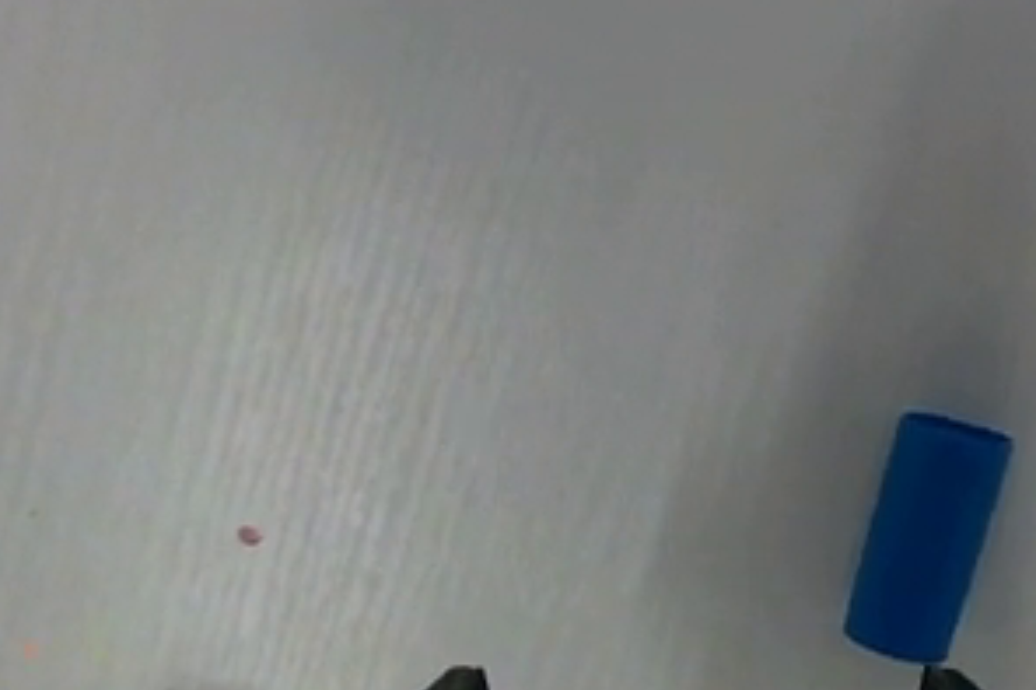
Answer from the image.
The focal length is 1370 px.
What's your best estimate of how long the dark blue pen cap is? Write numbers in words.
three centimetres
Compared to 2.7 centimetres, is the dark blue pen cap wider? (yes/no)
no
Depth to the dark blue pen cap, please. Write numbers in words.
eighteen centimetres
